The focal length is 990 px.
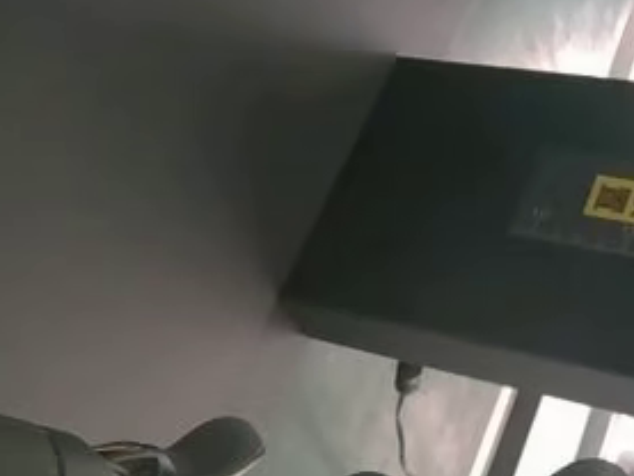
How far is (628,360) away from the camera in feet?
1.172

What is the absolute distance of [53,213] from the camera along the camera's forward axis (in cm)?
30.2

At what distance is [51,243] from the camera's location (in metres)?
0.303

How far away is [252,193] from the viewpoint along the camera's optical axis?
395mm

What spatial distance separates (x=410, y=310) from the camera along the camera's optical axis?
39.7cm

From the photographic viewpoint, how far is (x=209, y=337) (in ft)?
1.265

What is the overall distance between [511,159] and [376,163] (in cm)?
6.2

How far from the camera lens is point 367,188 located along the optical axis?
438 millimetres

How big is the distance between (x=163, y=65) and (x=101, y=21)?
3.2 cm

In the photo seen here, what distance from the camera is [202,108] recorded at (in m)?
0.360

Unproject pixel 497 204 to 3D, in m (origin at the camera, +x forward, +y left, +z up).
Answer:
(0.409, -0.076, 0.014)

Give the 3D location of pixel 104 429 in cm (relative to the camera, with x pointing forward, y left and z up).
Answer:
(33.9, 7.2, -6.5)

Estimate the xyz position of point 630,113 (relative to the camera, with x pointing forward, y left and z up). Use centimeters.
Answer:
(41.3, -13.4, 5.3)

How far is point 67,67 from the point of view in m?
0.299

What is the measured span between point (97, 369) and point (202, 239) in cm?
6.6
